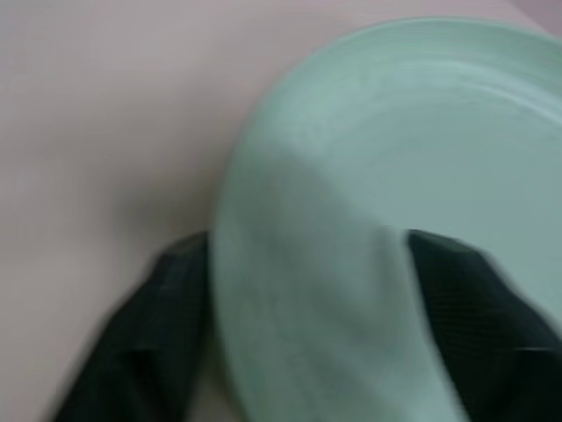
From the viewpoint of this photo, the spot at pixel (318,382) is 10 centimeters away.
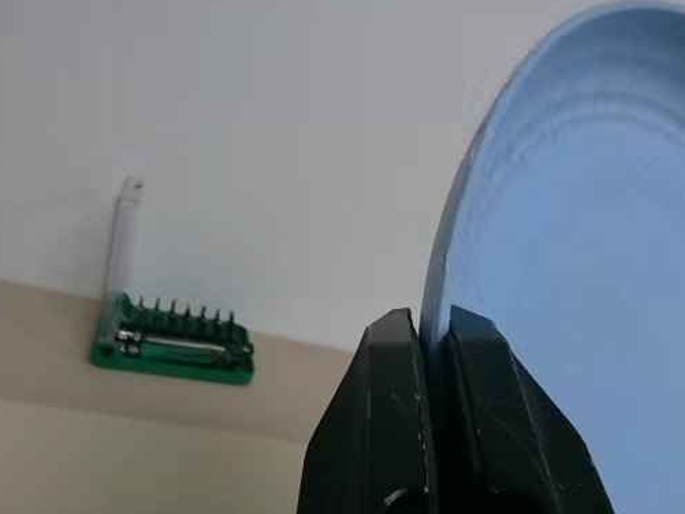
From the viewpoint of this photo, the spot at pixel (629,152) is 15 centimeters away.
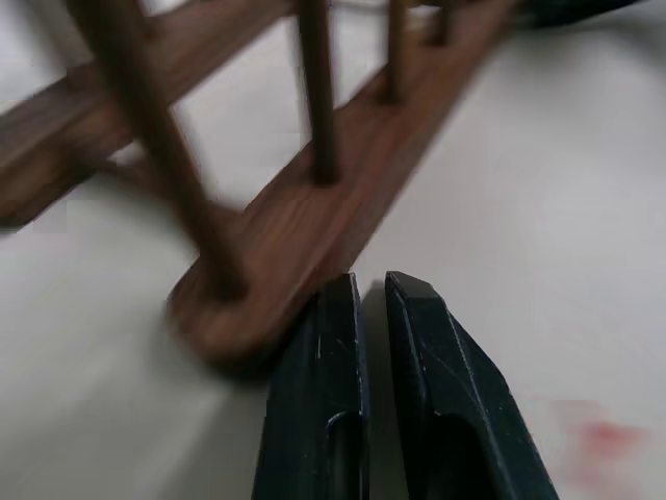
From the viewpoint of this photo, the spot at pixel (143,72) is 6 centimeters away.
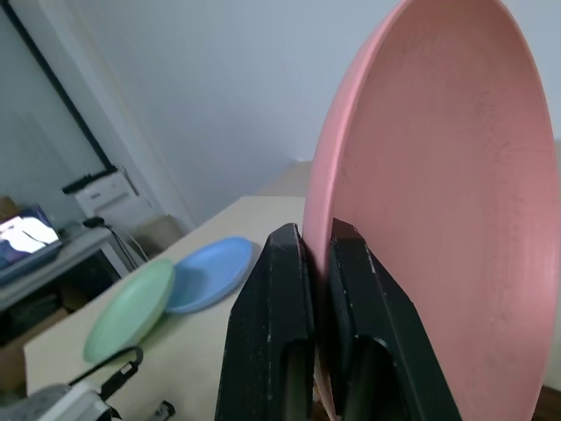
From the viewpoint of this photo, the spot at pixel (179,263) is 67 centimeters away.
